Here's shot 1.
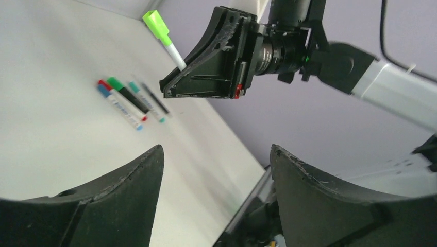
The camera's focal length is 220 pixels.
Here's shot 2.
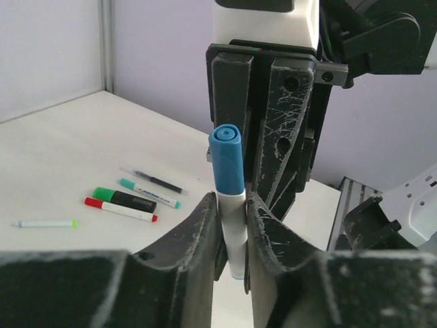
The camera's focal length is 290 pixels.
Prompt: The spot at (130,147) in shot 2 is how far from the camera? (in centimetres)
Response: Around 65.1 cm

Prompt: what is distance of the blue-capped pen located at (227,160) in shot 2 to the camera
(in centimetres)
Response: Around 11.4 cm

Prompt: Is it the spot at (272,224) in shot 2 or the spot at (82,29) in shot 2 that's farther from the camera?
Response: The spot at (82,29) in shot 2

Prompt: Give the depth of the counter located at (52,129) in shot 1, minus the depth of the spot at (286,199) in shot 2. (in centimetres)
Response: 13.0 cm

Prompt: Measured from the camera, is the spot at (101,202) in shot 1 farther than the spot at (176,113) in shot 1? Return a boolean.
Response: False

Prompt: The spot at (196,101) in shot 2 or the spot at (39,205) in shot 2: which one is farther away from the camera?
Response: The spot at (196,101) in shot 2

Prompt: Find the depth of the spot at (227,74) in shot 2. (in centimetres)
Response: Around 15.5 cm

